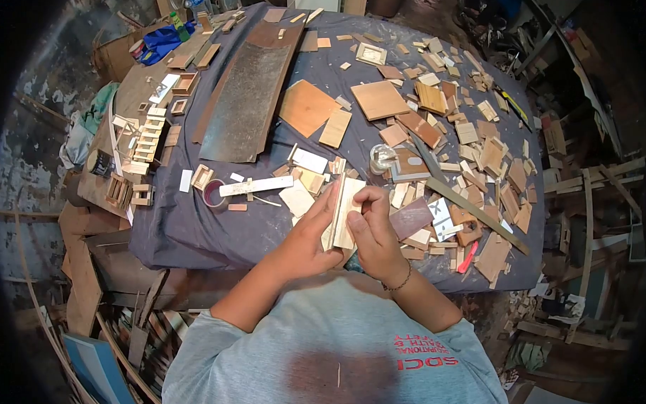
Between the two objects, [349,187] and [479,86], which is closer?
[349,187]

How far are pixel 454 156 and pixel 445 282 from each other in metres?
0.447

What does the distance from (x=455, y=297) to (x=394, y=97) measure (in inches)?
58.36

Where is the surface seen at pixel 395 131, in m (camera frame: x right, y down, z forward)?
(0.237, -0.234, 0.666)

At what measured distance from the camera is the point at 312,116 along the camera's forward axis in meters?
0.668

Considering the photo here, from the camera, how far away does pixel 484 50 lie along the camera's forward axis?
143.4 cm

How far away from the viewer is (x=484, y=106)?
72.0cm

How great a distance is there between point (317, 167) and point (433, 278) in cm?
51.1

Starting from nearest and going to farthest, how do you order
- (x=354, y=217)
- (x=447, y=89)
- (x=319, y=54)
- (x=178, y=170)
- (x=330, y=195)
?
1. (x=354, y=217)
2. (x=330, y=195)
3. (x=178, y=170)
4. (x=447, y=89)
5. (x=319, y=54)

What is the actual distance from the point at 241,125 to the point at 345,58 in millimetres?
486

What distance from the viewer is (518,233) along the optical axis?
2.060 feet

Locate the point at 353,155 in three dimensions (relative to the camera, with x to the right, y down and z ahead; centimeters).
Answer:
(9.4, -14.2, 65.5)

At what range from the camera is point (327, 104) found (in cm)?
67.8

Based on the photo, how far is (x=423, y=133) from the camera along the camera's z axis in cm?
64.8

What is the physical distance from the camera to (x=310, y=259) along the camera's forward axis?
292mm

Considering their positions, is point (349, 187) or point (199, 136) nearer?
point (349, 187)

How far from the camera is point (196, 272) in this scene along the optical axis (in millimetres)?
947

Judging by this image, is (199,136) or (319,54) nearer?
(199,136)

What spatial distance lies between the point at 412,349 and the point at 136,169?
0.833 meters

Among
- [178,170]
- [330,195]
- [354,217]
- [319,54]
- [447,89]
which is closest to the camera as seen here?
[354,217]

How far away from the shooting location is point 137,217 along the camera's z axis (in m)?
0.561

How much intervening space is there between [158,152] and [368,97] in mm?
765

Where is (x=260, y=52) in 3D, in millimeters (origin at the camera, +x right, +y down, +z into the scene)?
(-262, -620, 719)
